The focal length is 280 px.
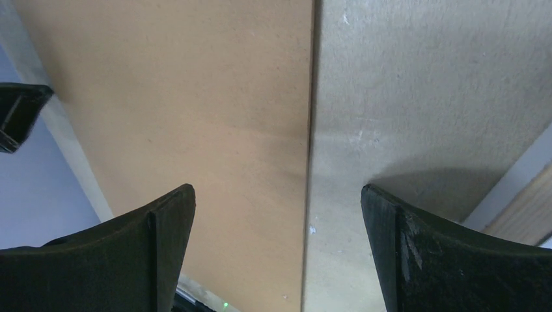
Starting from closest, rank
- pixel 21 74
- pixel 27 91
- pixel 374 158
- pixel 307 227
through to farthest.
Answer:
1. pixel 374 158
2. pixel 307 227
3. pixel 27 91
4. pixel 21 74

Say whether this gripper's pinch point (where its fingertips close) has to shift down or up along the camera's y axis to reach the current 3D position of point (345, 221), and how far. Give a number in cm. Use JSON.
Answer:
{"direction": "down", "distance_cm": 2.2}

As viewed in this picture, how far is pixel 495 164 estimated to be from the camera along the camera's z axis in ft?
0.364

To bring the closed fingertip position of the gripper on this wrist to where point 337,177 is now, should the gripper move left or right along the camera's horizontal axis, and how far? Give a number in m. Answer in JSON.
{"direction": "right", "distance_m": 0.033}

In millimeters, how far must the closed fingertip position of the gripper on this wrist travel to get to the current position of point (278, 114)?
41

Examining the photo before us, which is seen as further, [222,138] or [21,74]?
[21,74]

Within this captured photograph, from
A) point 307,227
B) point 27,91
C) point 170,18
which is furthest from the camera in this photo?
point 27,91

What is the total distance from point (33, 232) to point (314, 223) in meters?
0.484

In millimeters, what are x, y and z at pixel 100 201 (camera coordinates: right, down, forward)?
(-266, 59, 412)

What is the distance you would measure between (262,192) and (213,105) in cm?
6.7

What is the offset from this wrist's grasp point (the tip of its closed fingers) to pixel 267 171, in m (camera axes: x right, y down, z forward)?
(-0.007, -0.008, 0.034)

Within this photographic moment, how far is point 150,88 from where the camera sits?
207 millimetres

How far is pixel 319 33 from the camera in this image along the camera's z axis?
12.2 cm

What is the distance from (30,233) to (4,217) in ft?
0.145

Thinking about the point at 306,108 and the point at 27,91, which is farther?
the point at 27,91

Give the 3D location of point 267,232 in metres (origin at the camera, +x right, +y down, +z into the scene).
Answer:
(-0.010, 0.055, 0.219)

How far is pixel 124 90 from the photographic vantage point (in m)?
0.229

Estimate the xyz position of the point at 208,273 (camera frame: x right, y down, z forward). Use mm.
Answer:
(-84, 130, 325)

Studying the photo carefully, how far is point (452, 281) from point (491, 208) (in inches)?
2.68

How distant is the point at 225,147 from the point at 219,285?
20.7 centimetres

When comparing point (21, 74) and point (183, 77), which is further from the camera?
point (21, 74)

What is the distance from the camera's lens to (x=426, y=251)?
0.084 metres

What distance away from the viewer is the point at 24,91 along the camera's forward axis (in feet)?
0.919

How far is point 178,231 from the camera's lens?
0.404 feet

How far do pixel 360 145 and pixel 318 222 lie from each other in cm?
6.6

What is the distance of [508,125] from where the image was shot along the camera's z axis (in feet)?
0.336

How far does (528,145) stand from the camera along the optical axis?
102mm
